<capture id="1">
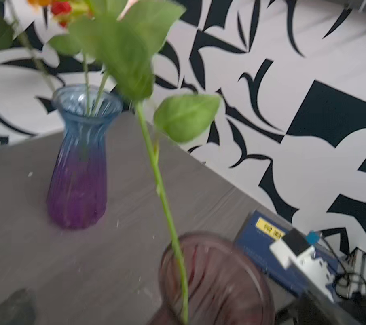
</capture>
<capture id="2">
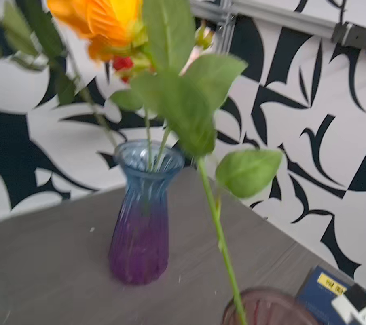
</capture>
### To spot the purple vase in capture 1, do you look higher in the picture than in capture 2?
Yes

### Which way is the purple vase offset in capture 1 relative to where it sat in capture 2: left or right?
Left

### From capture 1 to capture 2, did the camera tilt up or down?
Up

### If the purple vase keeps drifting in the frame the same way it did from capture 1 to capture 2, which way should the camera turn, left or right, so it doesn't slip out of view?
Right

